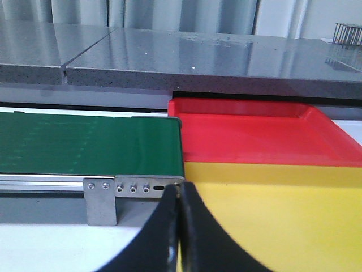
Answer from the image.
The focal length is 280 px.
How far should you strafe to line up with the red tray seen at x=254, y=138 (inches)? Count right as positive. 5.5
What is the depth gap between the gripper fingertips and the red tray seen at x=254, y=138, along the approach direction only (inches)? 15.8
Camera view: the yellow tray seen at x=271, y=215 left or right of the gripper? right
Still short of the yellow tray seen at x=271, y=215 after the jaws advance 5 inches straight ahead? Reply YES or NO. YES
